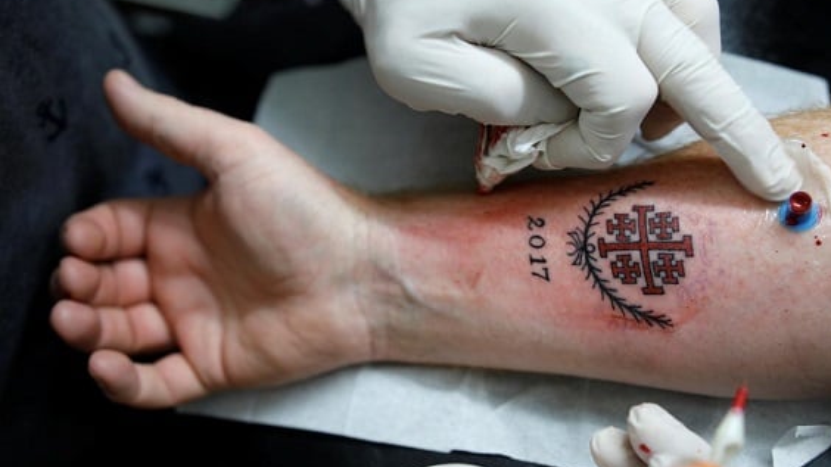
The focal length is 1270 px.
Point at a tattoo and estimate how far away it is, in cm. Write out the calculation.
Pixel: (631, 251)
Endpoints: (594, 199), (672, 326)
Size in pixels = √((672 − 594)² + (326 − 199)²) = 149 px
Real size ≈ 6.5 cm
Depth = focal length × real size ÷ size in pixels = 1270 × 6.5 ÷ 149 = 55.4 cm
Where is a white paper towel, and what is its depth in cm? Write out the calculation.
Pixel: (489, 397)
Endpoints: (260, 120), (808, 461)
Size in pixels = √((808 − 260)² + (461 − 120)²) = 645 px
Real size ≈ 31.2 cm
Depth = focal length × real size ÷ size in pixels = 1270 × 31.2 ÷ 645 = 61.4 cm
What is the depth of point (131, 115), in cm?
60.7
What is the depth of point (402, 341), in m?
0.608
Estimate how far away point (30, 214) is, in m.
0.613
